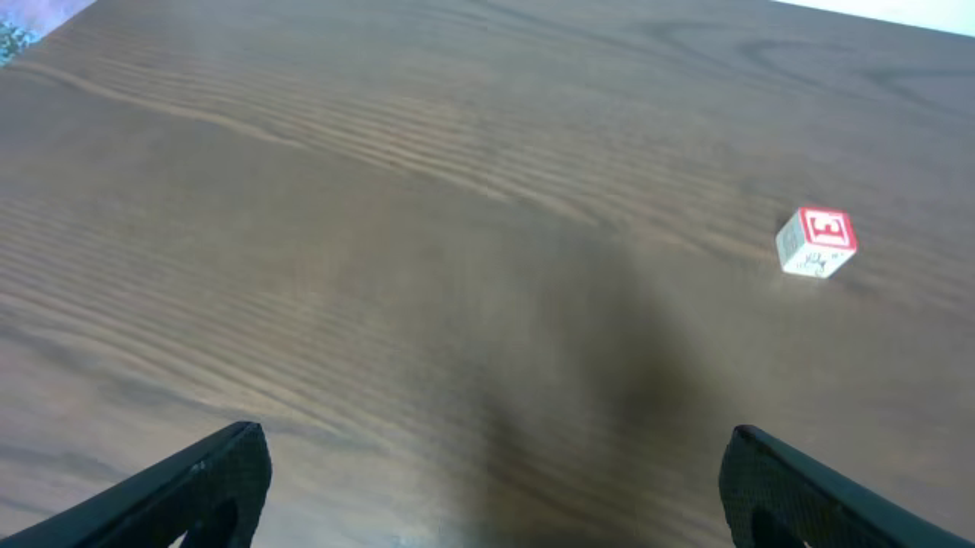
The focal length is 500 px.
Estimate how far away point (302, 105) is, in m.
0.39
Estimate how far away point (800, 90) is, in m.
0.42
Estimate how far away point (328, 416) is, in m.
0.26
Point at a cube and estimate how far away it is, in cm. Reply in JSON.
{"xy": [817, 238], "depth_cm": 29.6}
